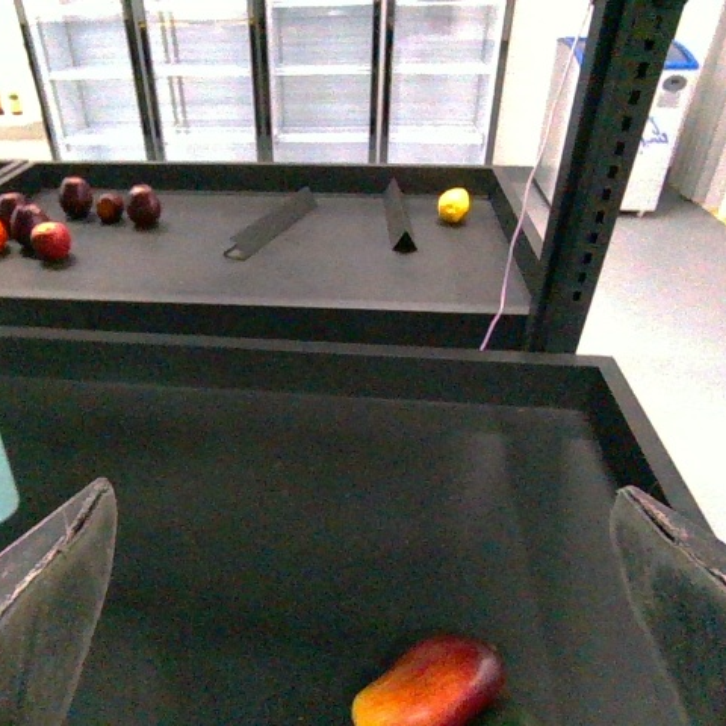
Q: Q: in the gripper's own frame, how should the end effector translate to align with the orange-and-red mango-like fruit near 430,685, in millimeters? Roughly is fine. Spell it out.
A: Seventy-seven millimetres right / three hundred forty-nine millimetres down
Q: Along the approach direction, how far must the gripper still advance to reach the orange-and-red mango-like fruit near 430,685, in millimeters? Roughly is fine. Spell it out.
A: One hundred eighty-eight millimetres
